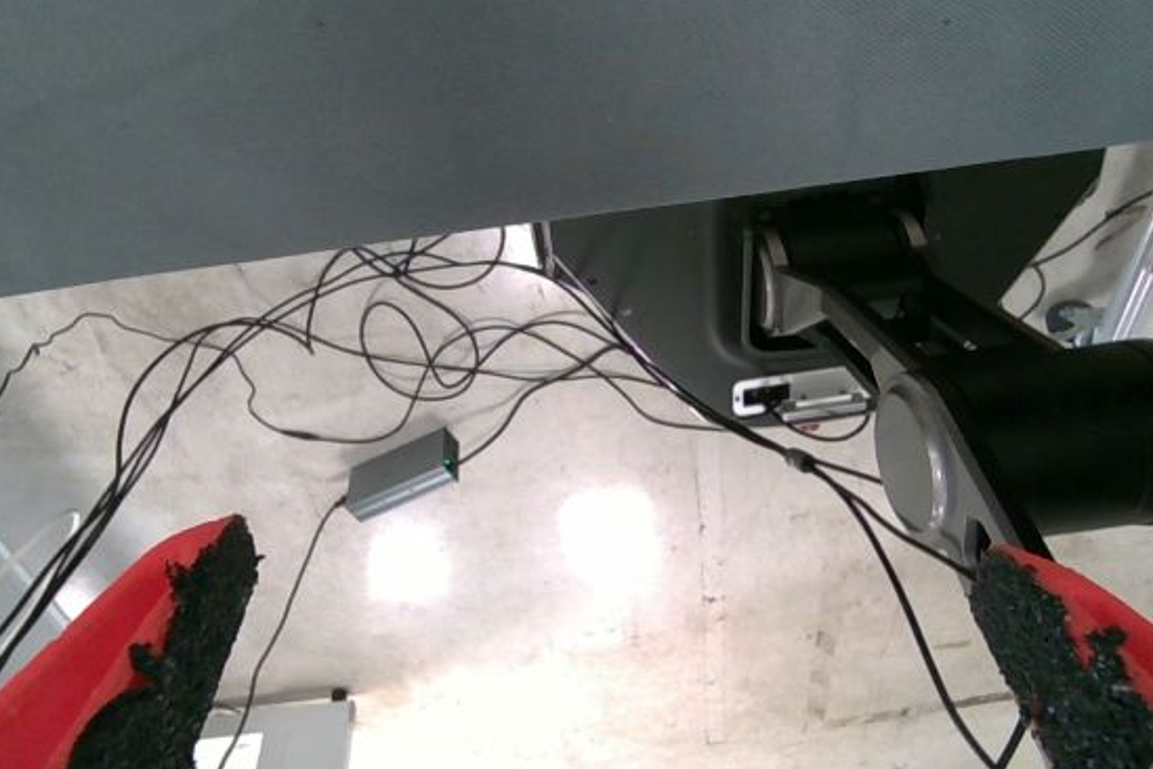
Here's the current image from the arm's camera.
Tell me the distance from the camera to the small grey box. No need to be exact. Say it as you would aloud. One hundred thirty-eight centimetres
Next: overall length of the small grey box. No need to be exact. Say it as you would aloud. Twenty-one centimetres
